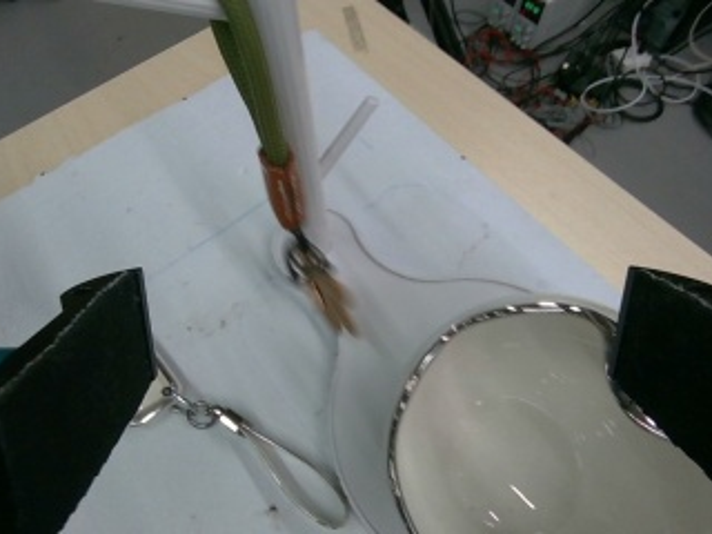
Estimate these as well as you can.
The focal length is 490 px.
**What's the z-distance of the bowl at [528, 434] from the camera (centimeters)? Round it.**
26

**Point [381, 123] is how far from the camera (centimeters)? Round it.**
38

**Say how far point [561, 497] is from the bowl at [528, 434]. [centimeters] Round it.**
3

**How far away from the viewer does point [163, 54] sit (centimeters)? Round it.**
45

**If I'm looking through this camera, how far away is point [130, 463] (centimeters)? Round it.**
27

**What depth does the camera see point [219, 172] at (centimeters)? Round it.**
36

